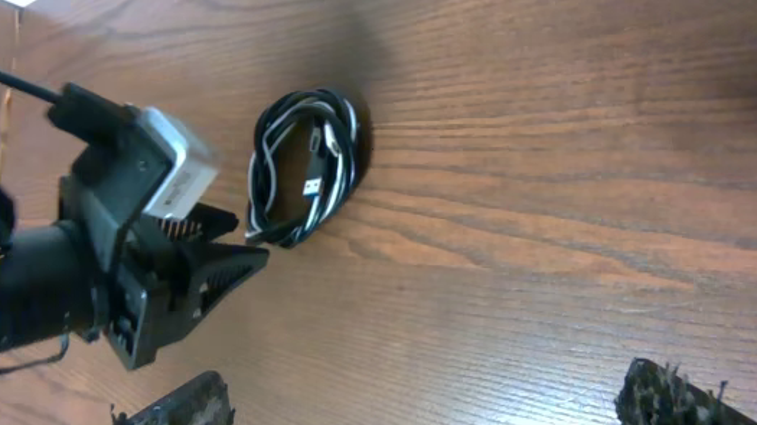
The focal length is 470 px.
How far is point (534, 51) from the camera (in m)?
0.26
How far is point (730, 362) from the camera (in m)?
0.20
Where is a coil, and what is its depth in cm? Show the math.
Position in the image: (309, 162)
Edge pixels: (298, 244), (318, 90)
Apparent span = √((318 − 298)² + (244 − 90)²) = 155 px
Actual span ≈ 11.3 cm
Distance = focal length × actual span / apparent span = 470 × 11.3 / 155 = 34.3 cm
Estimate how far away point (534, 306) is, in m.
0.25
